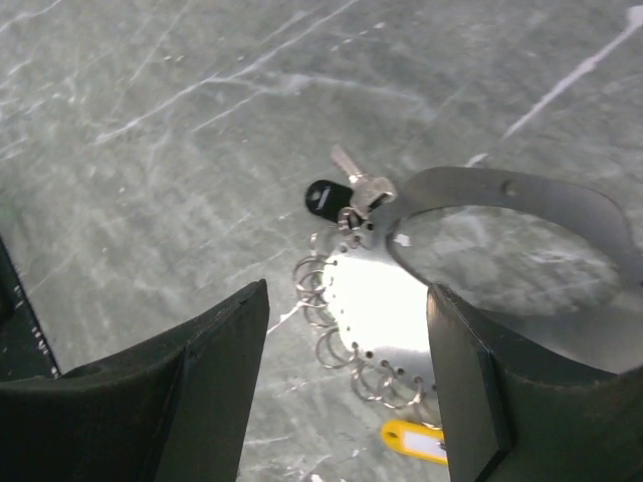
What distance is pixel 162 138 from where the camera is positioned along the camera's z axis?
0.314m

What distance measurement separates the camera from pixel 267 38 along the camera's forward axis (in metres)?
0.285

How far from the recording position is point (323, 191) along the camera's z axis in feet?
0.838

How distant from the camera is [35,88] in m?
0.374

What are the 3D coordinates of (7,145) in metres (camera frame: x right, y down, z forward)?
(-0.256, -0.079, 0.381)

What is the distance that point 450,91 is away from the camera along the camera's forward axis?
232 millimetres

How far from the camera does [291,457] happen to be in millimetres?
251

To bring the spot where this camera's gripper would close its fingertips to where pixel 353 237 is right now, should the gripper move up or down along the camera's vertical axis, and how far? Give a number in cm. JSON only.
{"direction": "up", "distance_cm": 2.0}

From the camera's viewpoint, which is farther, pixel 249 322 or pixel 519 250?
pixel 519 250

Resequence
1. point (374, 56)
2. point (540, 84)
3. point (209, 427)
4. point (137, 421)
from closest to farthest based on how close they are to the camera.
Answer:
point (137, 421), point (209, 427), point (540, 84), point (374, 56)

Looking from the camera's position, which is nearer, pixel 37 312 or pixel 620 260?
pixel 620 260

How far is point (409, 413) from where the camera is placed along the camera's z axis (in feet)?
0.739

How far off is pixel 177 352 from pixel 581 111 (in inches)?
8.39

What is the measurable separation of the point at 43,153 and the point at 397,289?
0.305 metres

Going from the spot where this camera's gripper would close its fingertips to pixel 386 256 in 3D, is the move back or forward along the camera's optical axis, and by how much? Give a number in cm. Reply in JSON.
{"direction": "forward", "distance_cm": 8.7}

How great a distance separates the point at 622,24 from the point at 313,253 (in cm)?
19.9

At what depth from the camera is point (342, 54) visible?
262mm

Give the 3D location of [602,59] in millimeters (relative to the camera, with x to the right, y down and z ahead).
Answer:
(140, -90, 202)

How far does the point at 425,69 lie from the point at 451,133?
41 mm

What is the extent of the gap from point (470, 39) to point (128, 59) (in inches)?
9.75

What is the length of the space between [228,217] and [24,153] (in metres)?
0.207

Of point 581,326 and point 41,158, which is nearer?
point 581,326

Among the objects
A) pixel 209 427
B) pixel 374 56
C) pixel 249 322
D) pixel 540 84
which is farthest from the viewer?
pixel 374 56

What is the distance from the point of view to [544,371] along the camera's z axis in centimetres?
6.7

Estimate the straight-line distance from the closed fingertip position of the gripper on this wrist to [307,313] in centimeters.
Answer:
11.0

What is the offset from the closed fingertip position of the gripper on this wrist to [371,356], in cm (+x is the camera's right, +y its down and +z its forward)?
(1.8, 4.5, 8.5)

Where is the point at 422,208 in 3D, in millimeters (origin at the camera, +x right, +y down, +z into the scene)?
(55, -18, 230)
